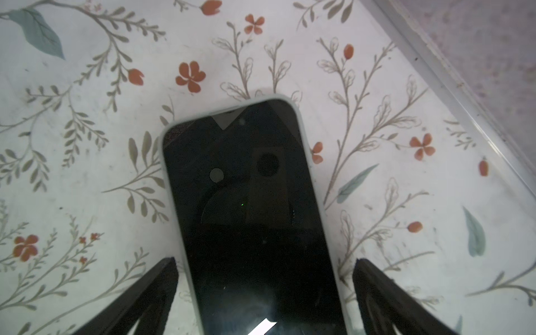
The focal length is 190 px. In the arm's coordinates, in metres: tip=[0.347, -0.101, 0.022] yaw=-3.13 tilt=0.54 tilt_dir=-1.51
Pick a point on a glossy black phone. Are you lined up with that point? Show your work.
Glossy black phone: at (243, 188)
Going straight down, the gripper lands at: (264, 263)
Gap right in the image ≈ -0.012 m
Gap up in the image ≈ 0.037 m
Image right, in the arm's axes = (cos(yaw), sin(yaw)) = (cos(-3.13), sin(-3.13)) = (-1.000, -0.012)
Image up, in the arm's axes = (-sin(yaw), cos(yaw)) = (0.012, -1.000)
Move = gap right × image right + gap up × image up = -0.012 × (-1.000, -0.012) + 0.037 × (0.012, -1.000) = (0.012, -0.037) m
Goal = tip + move = (0.347, -0.101) + (0.012, -0.037) = (0.359, -0.138) m
Distance to move = √(0.012² + (-0.037)²) = 0.039 m
Lined up (within 0.02 m)? 0.039 ≥ 0.02, so no
